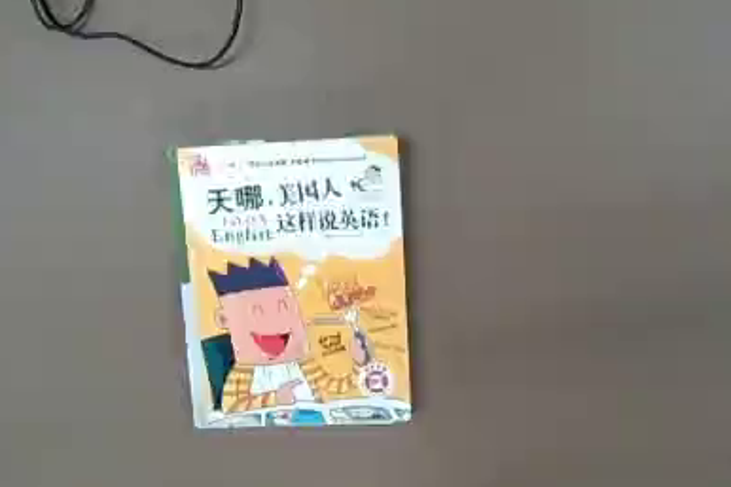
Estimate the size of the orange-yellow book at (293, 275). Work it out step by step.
Real size ≈ 23.4 cm
Opposite edges: (287, 143), (300, 425)
Apparent size = √((300 - 287)² + (425 - 143)²) = 282 px
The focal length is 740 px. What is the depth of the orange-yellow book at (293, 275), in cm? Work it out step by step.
Distance = focal length · real size / apparent size = 740 · 23.4 / 282 = 61.4 cm
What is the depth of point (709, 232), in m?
0.62
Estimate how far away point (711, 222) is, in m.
0.61
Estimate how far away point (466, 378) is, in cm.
64.3
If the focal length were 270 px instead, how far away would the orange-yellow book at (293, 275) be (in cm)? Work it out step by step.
Distance = focal length · real size / apparent size = 270 · 23.4 / 282 = 22.4 cm
